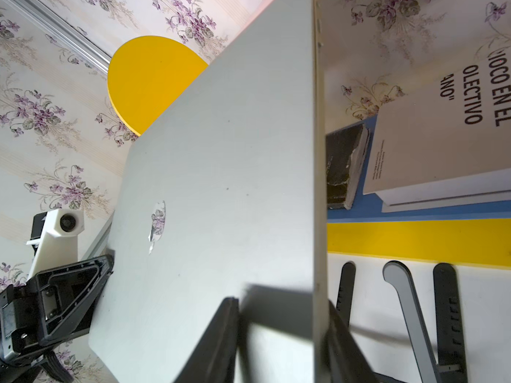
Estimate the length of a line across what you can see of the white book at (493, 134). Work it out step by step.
Physical span ≈ 15.7 cm
Endpoints: (486, 57), (500, 199)
Span in the image = √((500 - 486)² + (199 - 57)²) = 143 px
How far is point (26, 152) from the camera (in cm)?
60.6
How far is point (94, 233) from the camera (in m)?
0.66
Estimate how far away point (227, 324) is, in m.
0.08
